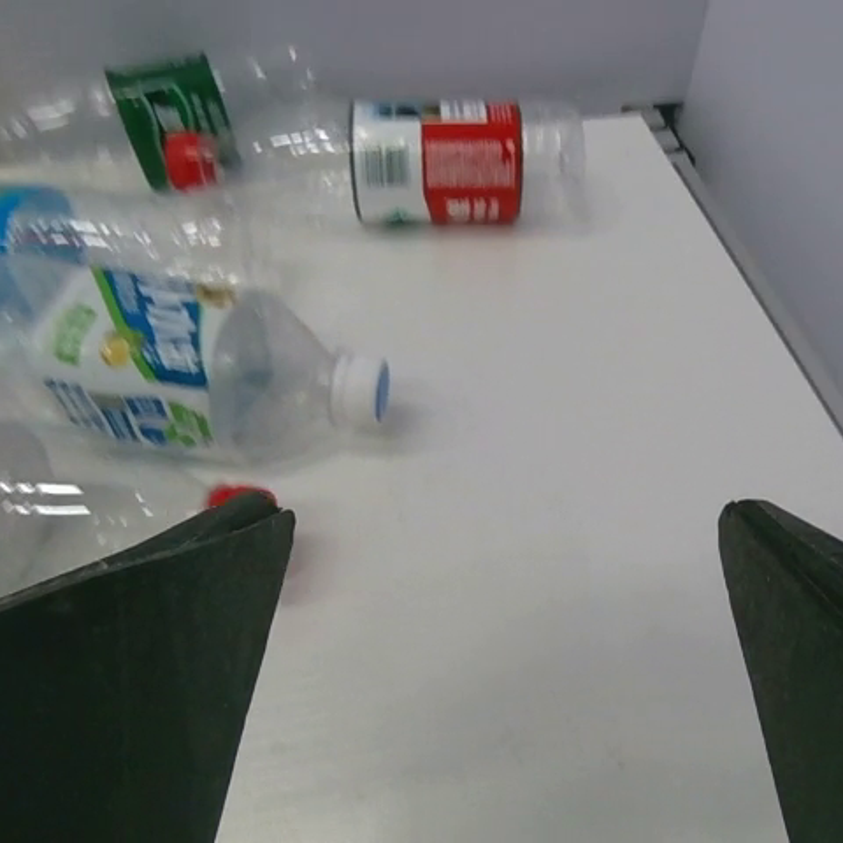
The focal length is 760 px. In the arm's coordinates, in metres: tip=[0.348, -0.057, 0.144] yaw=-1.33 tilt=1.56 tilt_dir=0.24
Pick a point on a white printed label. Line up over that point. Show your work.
White printed label: at (129, 329)
Going straight down, the gripper lands at: (485, 740)
Offset right in the picture ~ -0.142 m
Offset up in the picture ~ 0.131 m
Picture right, in the arm's axes = (cos(yaw), sin(yaw)) = (cos(-1.33), sin(-1.33)) = (0.238, -0.971)
Picture up, in the arm's axes = (-sin(yaw), cos(yaw)) = (0.971, 0.238)
Move = offset right * picture right + offset up * picture up = -0.142 * (0.238, -0.971) + 0.131 * (0.971, 0.238) = (0.093, 0.169) m
Target = tip + move = (0.348, -0.057) + (0.093, 0.169) = (0.441, 0.112) m
Length of the move = sqrt(0.093**2 + 0.169**2) = 0.193 m
Lined up to begin with (within 0.02 m)? 0.193 >= 0.02, so no
